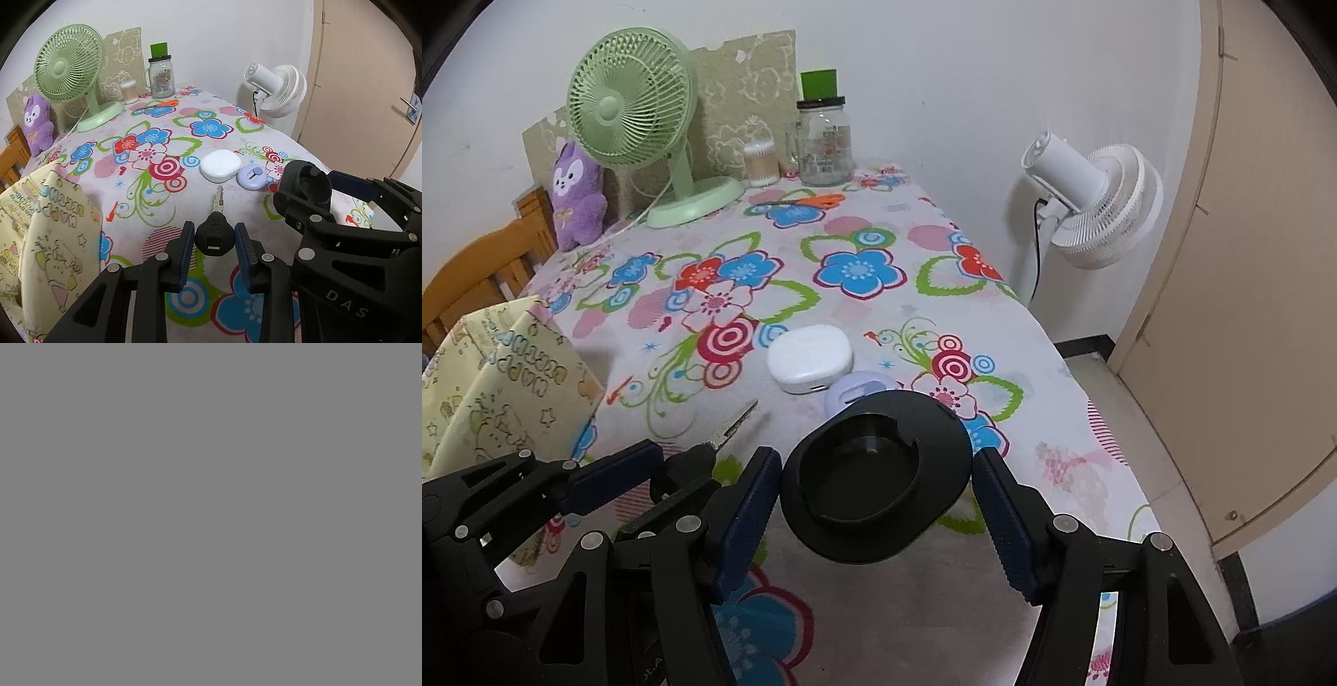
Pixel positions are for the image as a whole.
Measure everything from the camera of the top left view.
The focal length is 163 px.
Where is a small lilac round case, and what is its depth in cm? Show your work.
Position in the image: (252, 177)
Edges: (236, 175), (266, 179)
Apparent span = √((266 - 236)² + (179 - 175)²) = 30 px
True span ≈ 4.1 cm
Depth = focal length × true span / apparent span = 163 × 4.1 / 30 = 22.3 cm
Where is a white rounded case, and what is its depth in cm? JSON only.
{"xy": [220, 165], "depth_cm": 20.5}
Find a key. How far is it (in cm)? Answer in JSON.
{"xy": [215, 236], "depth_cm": 11.7}
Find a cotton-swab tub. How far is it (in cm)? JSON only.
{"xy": [129, 92], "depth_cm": 42.3}
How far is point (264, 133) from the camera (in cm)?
29.6
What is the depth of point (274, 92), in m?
0.603
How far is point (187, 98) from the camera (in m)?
0.430
